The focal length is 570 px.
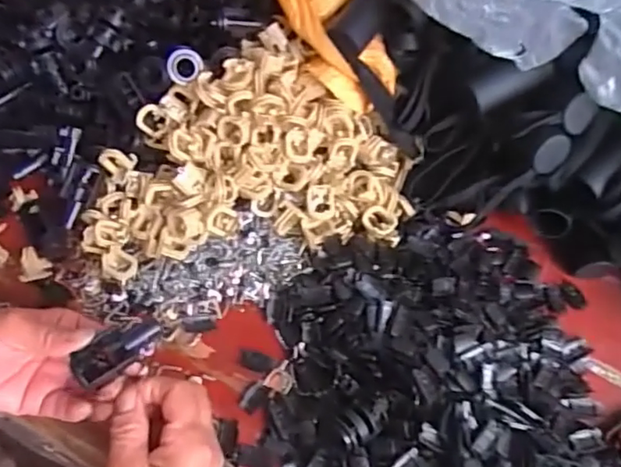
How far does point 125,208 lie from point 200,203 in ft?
0.20

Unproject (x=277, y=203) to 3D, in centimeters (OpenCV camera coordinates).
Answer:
(-2.6, -2.3, 44.5)

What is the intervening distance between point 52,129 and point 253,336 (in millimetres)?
228

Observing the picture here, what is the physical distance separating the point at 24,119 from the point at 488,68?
36.9 centimetres

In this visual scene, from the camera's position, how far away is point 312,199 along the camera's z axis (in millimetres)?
443

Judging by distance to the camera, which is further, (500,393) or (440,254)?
(440,254)

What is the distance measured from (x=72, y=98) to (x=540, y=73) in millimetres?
366

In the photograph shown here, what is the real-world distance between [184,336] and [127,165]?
0.14 meters

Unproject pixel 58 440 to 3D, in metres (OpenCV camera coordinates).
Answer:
(-0.164, 0.135, 0.365)

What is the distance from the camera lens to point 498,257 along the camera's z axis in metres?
0.47

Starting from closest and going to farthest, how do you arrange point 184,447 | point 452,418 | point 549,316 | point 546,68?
point 184,447, point 452,418, point 546,68, point 549,316

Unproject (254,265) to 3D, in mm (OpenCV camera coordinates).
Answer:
(-43, 24, 435)

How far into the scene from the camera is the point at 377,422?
1.238 ft

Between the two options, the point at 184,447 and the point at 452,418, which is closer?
the point at 184,447

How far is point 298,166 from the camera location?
1.467 feet

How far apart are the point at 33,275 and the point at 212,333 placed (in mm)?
143

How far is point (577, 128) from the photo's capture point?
0.41m

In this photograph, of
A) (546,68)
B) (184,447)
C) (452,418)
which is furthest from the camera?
(546,68)

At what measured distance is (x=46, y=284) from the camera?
430 mm

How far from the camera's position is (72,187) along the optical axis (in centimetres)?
45.3

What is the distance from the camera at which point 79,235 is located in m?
0.45

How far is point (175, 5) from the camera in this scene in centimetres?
50.3

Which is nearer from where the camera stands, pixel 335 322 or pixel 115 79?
pixel 335 322
